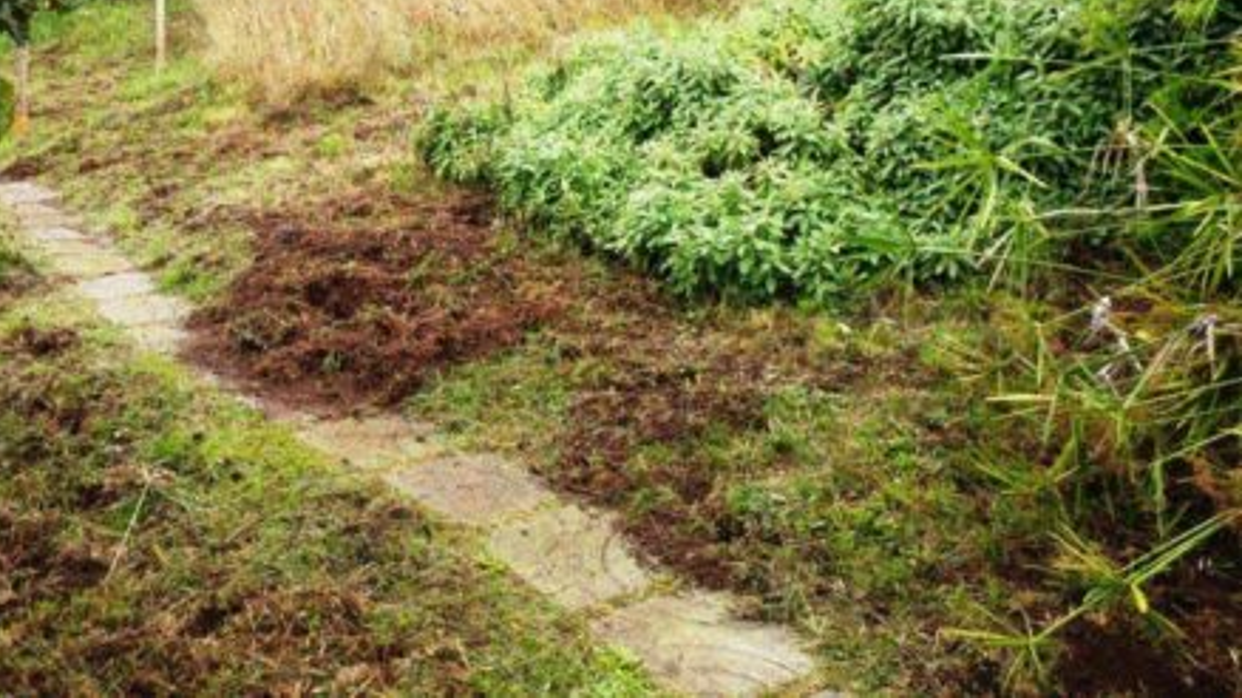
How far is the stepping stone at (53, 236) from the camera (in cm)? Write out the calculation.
Edges: (28, 236), (89, 237)
Physical size: about 28.1 cm
Size in the image = sqrt((89 - 28)^2 + (237 - 236)^2) = 61 px
Focal length: about 1260 px
Depth = focal length * physical size / size in the image = 1260 * 28.1 / 61 = 580.4 cm
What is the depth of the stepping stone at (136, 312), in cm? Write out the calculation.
Edges: (100, 313), (185, 306)
Physical size: about 32.3 cm
Size in the image = sqrt((185 - 100)^2 + (313 - 306)^2) = 85 px
Depth = focal length * physical size / size in the image = 1260 * 32.3 / 85 = 478.8 cm
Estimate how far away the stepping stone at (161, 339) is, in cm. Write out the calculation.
Edges: (127, 330), (180, 350)
Physical size: about 19.8 cm
Size in the image = sqrt((180 - 127)^2 + (350 - 330)^2) = 57 px
Depth = focal length * physical size / size in the image = 1260 * 19.8 / 57 = 437.7 cm
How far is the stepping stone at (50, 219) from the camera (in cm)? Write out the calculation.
Edges: (14, 215), (73, 218)
Physical size: about 29.3 cm
Size in the image = sqrt((73 - 14)^2 + (218 - 215)^2) = 59 px
Depth = focal length * physical size / size in the image = 1260 * 29.3 / 59 = 625.7 cm
